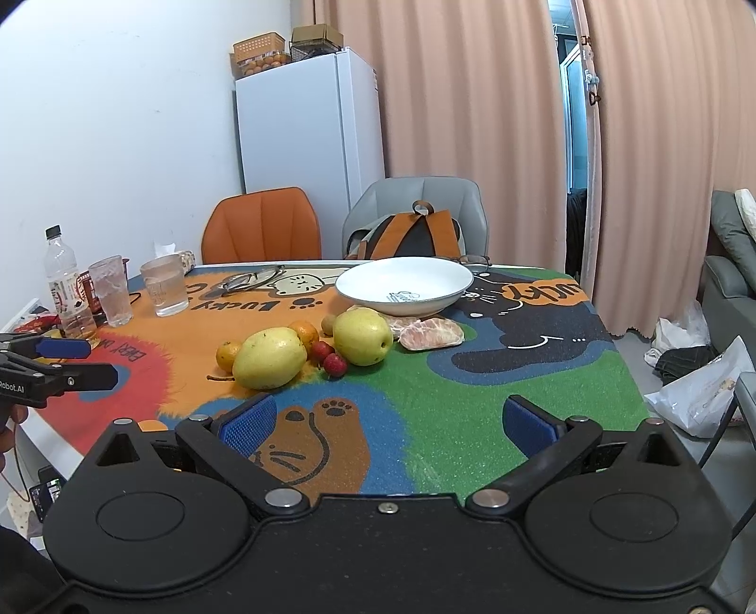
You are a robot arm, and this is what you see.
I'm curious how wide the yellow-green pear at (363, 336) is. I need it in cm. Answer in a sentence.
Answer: The true width of the yellow-green pear at (363, 336) is 6.2 centimeters.
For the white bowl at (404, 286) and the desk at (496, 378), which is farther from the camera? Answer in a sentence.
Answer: For the white bowl at (404, 286) versus the desk at (496, 378), the deeper object is the white bowl.
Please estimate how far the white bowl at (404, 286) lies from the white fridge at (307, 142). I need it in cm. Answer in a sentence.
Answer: The distance from the white bowl at (404, 286) to the white fridge at (307, 142) is 99.1 centimeters.
